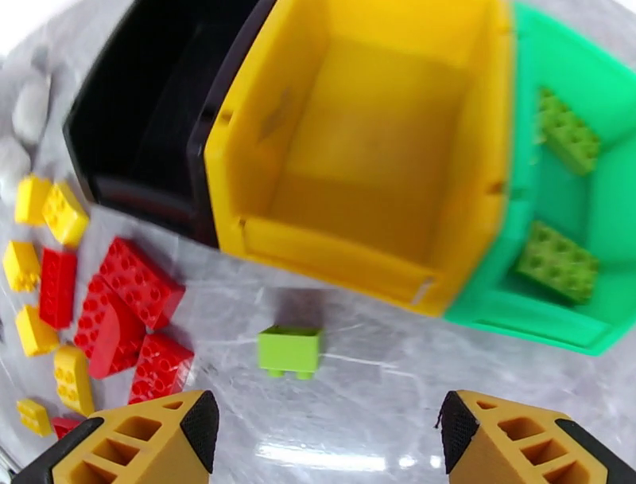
> Nudge the lime-green lego brick at pixel (551, 259) a little rightward in the picture: are the green lego at pixel (285, 349) and the lime-green lego brick at pixel (551, 259) then closer together or further apart?
A) further apart
B) closer together
A) further apart
> If you scatter-plot the objects' pixel coordinates on matplotlib's default y-up axes without inverting them, which of the lime-green lego brick at pixel (551, 259) or the green lego at pixel (285, 349) is plotted higher?
A) the green lego
B) the lime-green lego brick
A) the green lego
> Does the lime-green lego brick at pixel (551, 259) appear somewhere other than right of the photo's centre?
A) yes
B) no
B) no
> If this image were a map with north pointing down, which of the lime-green lego brick at pixel (551, 259) or the green lego at pixel (285, 349) would lie further north?
A) the lime-green lego brick
B) the green lego
B) the green lego
